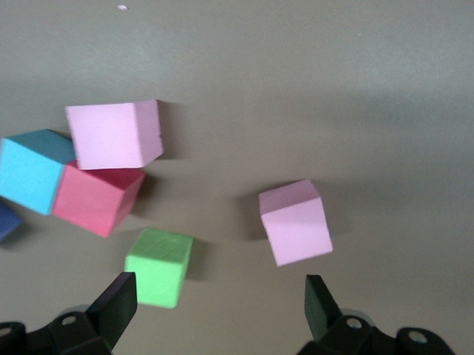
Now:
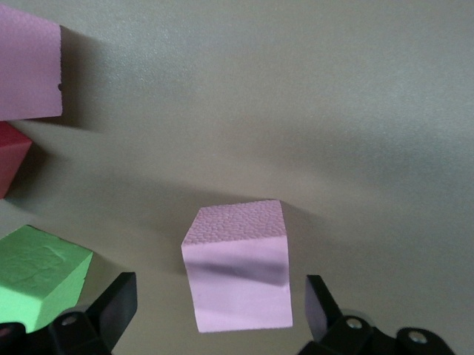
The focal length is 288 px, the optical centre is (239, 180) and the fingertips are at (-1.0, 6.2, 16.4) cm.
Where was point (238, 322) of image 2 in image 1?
[300, 255]
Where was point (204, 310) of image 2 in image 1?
[279, 251]
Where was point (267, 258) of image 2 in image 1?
[310, 213]
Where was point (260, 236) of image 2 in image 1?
[302, 201]
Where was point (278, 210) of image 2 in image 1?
[310, 184]
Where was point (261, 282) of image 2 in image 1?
[309, 228]
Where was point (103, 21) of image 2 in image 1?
[182, 92]
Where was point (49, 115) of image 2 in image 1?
[155, 156]
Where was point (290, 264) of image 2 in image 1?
[326, 215]
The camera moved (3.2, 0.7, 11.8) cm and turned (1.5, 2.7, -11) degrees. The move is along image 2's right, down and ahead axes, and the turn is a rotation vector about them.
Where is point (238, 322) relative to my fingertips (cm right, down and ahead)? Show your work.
In image 1: (300, 255)
Lens distortion: small
With the camera's turn undone = (300, 255) rotated by (-1.5, -2.7, 11) degrees = (270, 271)
Disparity in y = 271 - 322 = -51 px
Pixels from centre = 271 - 180 = 91 px
Depth = (focal length * move down - pixels from centre * move ahead) / disparity = (288 * 0.7 - 91 * 11.8) / (-51) = (201.6 - 1073.8) / (-51) = -872.2 / (-51) = 17.1 cm
Right of the camera = (x - centre x) * depth / focal length = (238 - 239) * 17.1 / 288 = -0.1 cm
Down from the camera = (y - centre y) * depth / focal length = (322 - 180) * 17.1 / 288 = 8.4 cm
From the fingertips = (right, down, depth) - fingertips = (-0.1, 8.4, 17.1) - (-1.0, 6.2, 16.4) = (0.9, 2.2, 0.7) cm
Between the fingers? no
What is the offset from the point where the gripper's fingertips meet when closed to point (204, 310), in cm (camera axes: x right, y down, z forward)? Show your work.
In image 1: (279, 251)
Lens distortion: small
With the camera's turn undone = (279, 251) rotated by (-1.5, -2.7, 11) degrees = (251, 264)
Disparity in x = 251 - 204 = 47 px
Pixels from centre = 251 - 239 = 12 px
Depth = (focal length * move right - pixels from centre * move ahead) / disparity = (288 * 3.2 - 12 * 11.8) / 47 = (921.6 - 141.6) / 47 = 780 / 47 = 16.6 cm
Right of the camera = (x - centre x) * depth / focal length = (204 - 239) * 16.6 / 288 = -2.0 cm
Down from the camera = (y - centre y) * depth / focal length = (310 - 180) * 16.6 / 288 = 7.5 cm
From the fingertips = (right, down, depth) - fingertips = (-2.0, 7.5, 16.6) - (-1.0, 6.2, 16.4) = (-1.0, 1.3, 0.2) cm
Between the fingers? maybe
